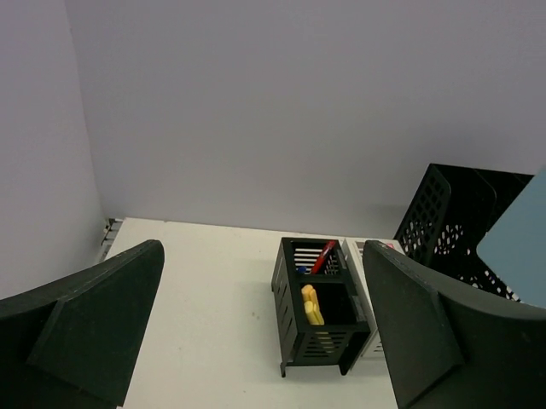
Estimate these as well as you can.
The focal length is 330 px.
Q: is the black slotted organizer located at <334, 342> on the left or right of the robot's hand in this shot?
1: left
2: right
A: 2
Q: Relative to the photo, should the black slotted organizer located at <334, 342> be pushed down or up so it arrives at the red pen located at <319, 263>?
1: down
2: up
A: 2
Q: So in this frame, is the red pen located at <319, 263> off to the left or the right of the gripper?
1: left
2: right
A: 2
